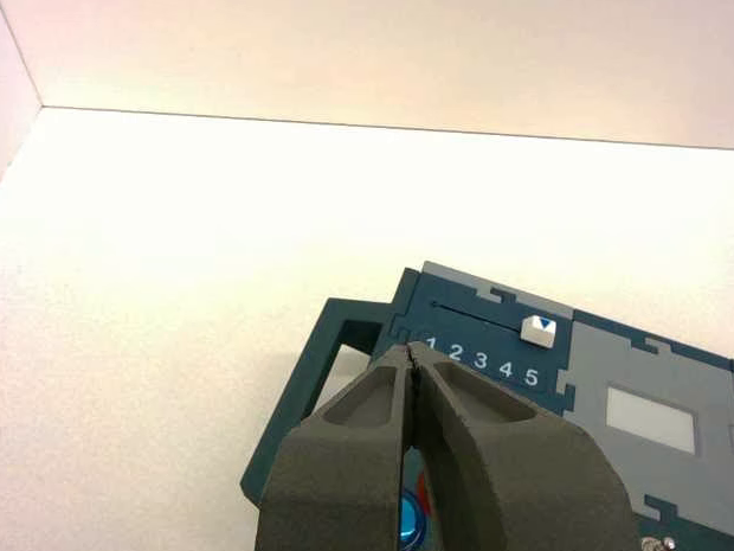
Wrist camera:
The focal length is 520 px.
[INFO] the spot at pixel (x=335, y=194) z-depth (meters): 0.47
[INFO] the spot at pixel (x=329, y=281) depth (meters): 0.41
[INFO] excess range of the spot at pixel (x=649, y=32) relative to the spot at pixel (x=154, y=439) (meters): 0.11
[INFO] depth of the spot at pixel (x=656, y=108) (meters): 0.49
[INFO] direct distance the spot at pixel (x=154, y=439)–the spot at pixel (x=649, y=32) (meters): 0.51
